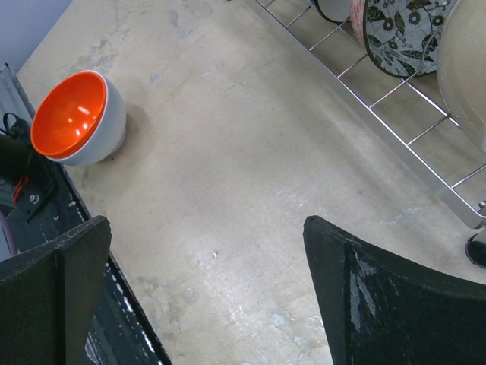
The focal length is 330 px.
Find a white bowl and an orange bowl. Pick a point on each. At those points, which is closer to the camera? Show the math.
White bowl: at (104, 142), depth ≈ 37.0 cm
Orange bowl: at (68, 114), depth ≈ 42.2 cm
Compare the depths: 37.0 < 42.2
Answer: white bowl
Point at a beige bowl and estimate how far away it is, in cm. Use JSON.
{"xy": [482, 55], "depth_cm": 14.4}
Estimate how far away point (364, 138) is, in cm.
27.6
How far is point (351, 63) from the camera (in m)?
0.30
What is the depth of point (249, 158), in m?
0.33
